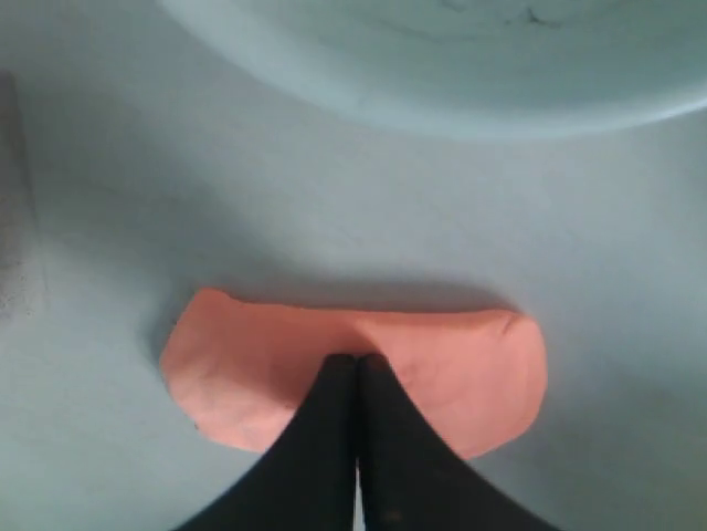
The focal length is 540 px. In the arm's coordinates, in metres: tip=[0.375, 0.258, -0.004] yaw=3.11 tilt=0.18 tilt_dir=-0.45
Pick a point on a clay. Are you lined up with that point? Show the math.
Clay: at (241, 362)
Spot straight below the gripper: (367, 365)
Offset right in the picture ≈ -0.028 m
Offset up in the picture ≈ 0.003 m
Picture right, in the arm's axes = (cos(yaw), sin(yaw)) = (cos(3.11), sin(3.11)) = (-1.000, 0.032)
Picture up, in the arm's axes = (-sin(yaw), cos(yaw)) = (-0.032, -1.000)
Move = offset right × picture right + offset up × picture up = -0.028 × (-1.000, 0.032) + 0.003 × (-0.032, -1.000) = (0.028, -0.004) m
New position = tip + move = (0.375, 0.258) + (0.028, -0.004) = (0.403, 0.254) m
Length of the move = √(0.028² + (-0.004)²) = 0.028 m
Lined up (within 0.02 m)? 0.028 ≥ 0.02, so no
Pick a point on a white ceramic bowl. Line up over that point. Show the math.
White ceramic bowl: at (460, 69)
Spot straight below the gripper: (367, 365)
Offset right in the picture ≈ 0.016 m
Offset up in the picture ≈ 0.069 m
Picture right, in the arm's axes = (cos(yaw), sin(yaw)) = (cos(3.11), sin(3.11)) = (-1.000, 0.032)
Picture up, in the arm's axes = (-sin(yaw), cos(yaw)) = (-0.032, -1.000)
Move = offset right × picture right + offset up × picture up = 0.016 × (-1.000, 0.032) + 0.069 × (-0.032, -1.000) = (-0.018, -0.068) m
New position = tip + move = (0.375, 0.258) + (-0.018, -0.068) = (0.357, 0.190) m
Length of the move = √((-0.018)² + (-0.068)²) = 0.070 m
Lined up to begin with (within 0.02 m)? 0.070 ≥ 0.02, so no
